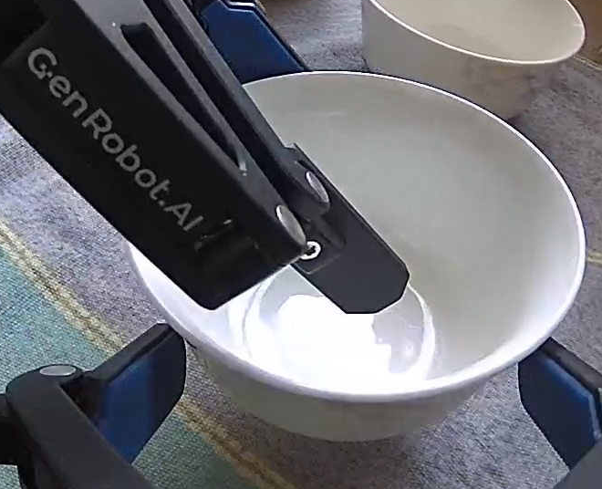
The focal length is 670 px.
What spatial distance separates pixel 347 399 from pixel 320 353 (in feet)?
0.196

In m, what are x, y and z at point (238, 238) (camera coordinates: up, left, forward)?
(0.001, 0.009, 0.097)

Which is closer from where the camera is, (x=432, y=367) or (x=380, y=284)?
(x=380, y=284)

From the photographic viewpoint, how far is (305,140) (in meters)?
0.186

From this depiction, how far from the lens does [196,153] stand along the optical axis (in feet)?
0.292

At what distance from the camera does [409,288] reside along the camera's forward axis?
0.618 ft

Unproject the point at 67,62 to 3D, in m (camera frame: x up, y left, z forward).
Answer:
(0.022, 0.029, 0.078)

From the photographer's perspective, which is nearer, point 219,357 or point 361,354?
point 219,357

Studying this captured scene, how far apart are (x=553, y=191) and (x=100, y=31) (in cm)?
12.0

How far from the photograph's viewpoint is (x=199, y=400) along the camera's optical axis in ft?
0.661

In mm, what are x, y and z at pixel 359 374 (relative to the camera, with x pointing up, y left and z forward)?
(-33, -15, 171)

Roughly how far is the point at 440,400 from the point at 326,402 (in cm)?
2.1

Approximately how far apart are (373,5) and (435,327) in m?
0.150

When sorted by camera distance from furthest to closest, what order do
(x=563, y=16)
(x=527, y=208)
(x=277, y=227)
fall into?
(x=563, y=16)
(x=527, y=208)
(x=277, y=227)

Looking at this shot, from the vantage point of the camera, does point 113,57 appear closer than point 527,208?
Yes

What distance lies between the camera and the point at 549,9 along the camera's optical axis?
30.7 cm

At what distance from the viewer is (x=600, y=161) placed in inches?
11.87

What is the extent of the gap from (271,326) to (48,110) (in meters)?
0.108

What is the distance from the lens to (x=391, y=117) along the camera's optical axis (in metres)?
0.187

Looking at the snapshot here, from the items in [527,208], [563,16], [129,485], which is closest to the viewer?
[129,485]

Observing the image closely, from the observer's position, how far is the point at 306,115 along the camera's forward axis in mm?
185

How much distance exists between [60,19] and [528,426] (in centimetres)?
18.5

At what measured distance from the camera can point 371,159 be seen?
19.0 centimetres
